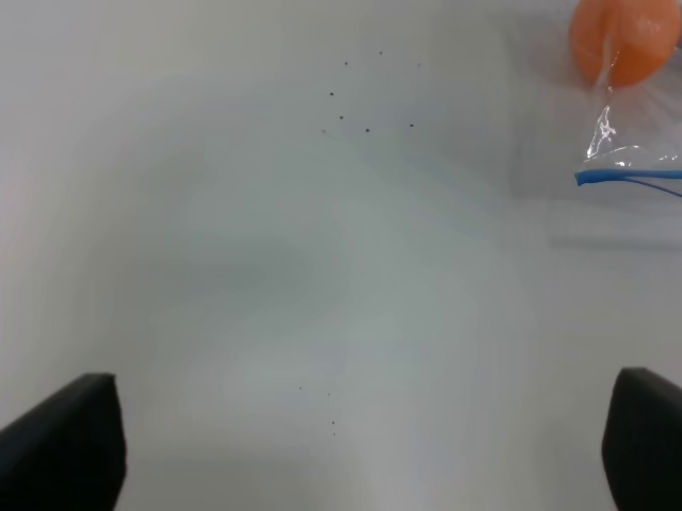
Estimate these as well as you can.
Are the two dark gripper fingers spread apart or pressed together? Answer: spread apart
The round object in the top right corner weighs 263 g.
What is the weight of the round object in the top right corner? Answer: 263 g
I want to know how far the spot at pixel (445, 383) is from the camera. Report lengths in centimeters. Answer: around 36.1 centimetres
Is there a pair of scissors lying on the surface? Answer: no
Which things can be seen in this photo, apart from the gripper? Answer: a round orange object, a clear plastic bag with a blue strip, a pale speckled surface
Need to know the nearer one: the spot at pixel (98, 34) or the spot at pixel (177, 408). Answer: the spot at pixel (177, 408)
